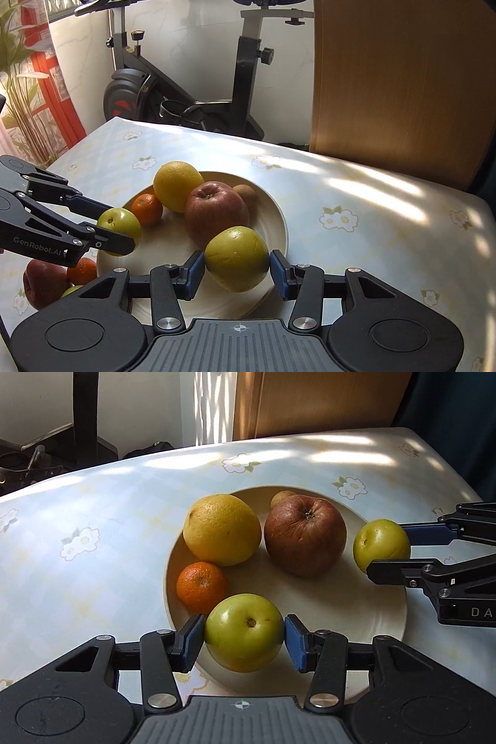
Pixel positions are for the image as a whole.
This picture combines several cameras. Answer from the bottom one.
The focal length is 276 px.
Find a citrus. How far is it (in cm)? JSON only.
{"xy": [222, 529], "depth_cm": 19.2}
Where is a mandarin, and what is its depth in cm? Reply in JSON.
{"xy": [202, 587], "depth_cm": 18.6}
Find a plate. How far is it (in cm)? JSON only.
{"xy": [387, 618], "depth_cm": 20.2}
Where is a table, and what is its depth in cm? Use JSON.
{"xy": [64, 525], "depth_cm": 24.6}
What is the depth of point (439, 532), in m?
0.173
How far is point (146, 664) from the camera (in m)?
0.076
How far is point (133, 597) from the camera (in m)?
0.212
